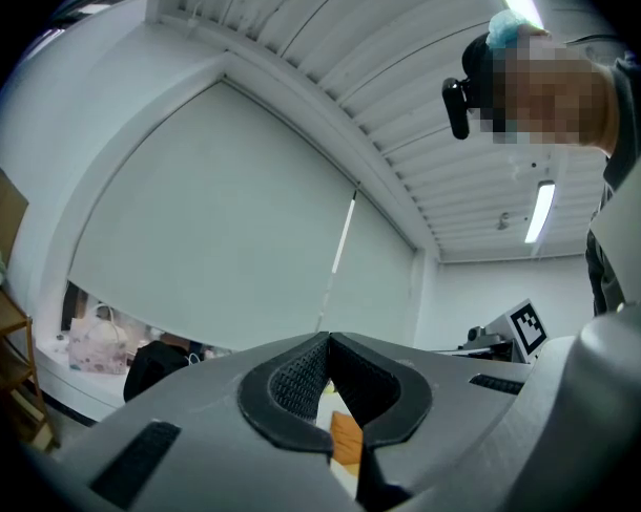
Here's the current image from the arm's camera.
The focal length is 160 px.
Which one is more in the foreground, the surface at [408, 157] or the surface at [267, 112]?
Answer: surface at [267, 112]
Estimate the camera's range to the surface at [454, 283]. I need it in feet. No need to be exact.
Answer: 8
Determine the distance from the surface at [408, 157] to the surface at [464, 170]. I need it in feet. No need to be exact.
Answer: 2
Need the closer of the surface at [350, 234] and the surface at [327, 308] to the camera.
Answer: surface at [327, 308]
From the camera, how far is the surface at [464, 170]? I need it in feet. No need to be exact.
Answer: 4
